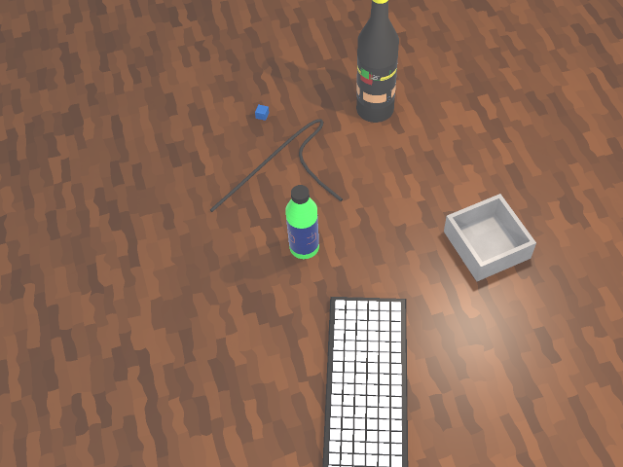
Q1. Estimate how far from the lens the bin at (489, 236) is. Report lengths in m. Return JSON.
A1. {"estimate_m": 1.46}

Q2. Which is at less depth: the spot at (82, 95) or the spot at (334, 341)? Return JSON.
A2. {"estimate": "spot at (334, 341)"}

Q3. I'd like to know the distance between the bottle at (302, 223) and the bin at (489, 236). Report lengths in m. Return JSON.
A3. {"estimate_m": 0.35}

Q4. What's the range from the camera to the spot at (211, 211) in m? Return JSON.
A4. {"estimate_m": 1.51}

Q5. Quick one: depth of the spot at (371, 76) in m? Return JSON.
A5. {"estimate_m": 1.51}

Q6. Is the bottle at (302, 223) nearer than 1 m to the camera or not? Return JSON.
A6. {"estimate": false}

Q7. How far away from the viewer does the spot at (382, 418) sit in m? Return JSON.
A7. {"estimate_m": 1.27}

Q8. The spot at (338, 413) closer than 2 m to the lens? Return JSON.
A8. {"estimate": true}

